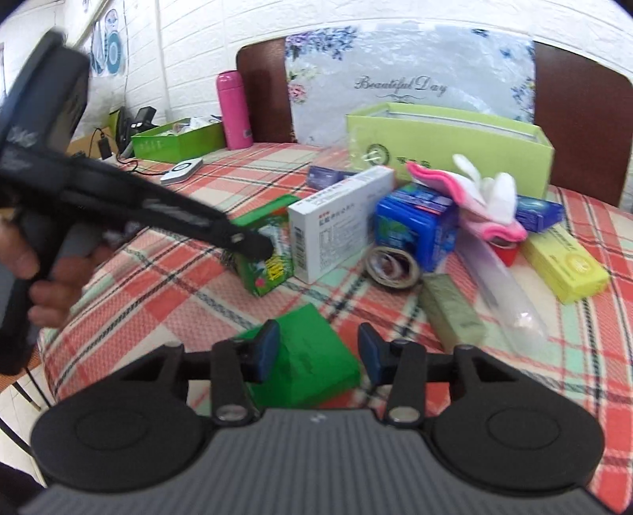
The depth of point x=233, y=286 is 9.4 in.
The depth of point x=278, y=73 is 22.0 in.
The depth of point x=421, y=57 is 15.6 in.
